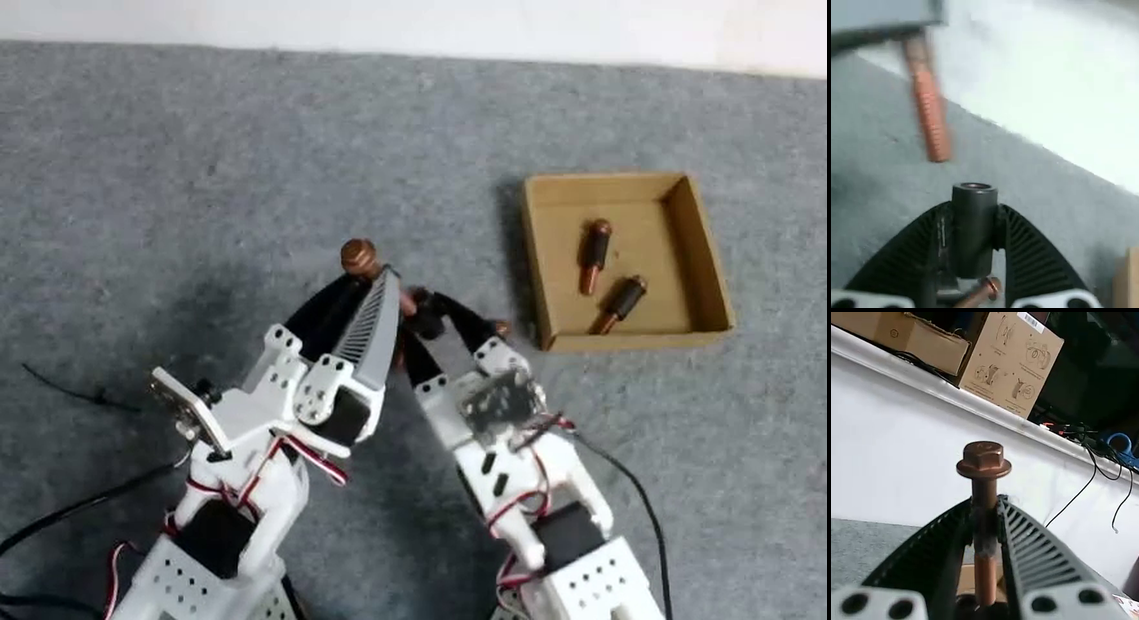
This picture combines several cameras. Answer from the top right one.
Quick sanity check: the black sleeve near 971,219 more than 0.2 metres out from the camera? No.
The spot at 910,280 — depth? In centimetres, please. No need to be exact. About 8 centimetres.
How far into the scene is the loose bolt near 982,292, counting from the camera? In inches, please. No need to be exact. About 9 inches.
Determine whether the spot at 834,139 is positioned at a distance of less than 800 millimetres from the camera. Yes.
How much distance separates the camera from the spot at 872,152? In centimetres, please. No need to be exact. About 37 centimetres.
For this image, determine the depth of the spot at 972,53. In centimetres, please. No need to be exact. About 50 centimetres.
